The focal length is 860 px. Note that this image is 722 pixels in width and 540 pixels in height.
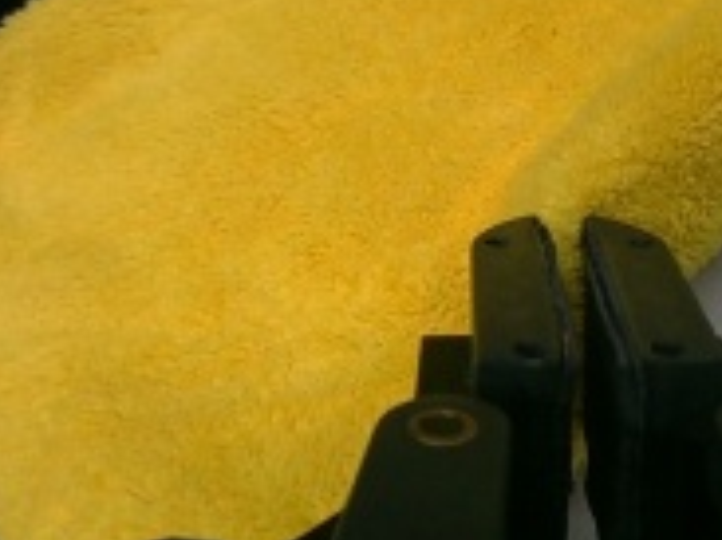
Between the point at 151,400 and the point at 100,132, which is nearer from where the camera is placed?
the point at 151,400

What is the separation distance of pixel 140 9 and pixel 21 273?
60 millimetres

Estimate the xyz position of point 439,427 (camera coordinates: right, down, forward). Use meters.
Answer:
(0.007, 0.013, 0.070)

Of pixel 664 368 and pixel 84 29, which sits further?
pixel 84 29

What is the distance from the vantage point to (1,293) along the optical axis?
15.9 cm

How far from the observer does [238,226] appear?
0.140 metres

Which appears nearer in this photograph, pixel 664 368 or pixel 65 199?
pixel 664 368

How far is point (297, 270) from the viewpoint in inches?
5.06

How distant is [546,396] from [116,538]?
0.067 meters

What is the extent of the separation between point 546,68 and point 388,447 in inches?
3.04

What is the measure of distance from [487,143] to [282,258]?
35mm

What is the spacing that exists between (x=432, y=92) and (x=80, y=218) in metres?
0.068

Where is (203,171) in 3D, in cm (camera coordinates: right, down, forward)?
(-2.6, -1.7, 15.1)

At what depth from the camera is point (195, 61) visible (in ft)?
0.553

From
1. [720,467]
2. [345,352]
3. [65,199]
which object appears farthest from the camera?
[65,199]

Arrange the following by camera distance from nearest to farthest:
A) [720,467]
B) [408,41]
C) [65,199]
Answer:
[720,467] → [408,41] → [65,199]

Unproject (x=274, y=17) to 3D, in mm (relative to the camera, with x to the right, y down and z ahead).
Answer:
(-16, -48, 165)

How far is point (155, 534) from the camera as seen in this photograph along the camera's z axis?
112 millimetres

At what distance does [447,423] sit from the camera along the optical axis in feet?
0.230

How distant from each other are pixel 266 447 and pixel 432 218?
0.123 feet

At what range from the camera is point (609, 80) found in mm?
115

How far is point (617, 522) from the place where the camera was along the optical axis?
0.252 ft

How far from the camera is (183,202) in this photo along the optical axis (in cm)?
14.9
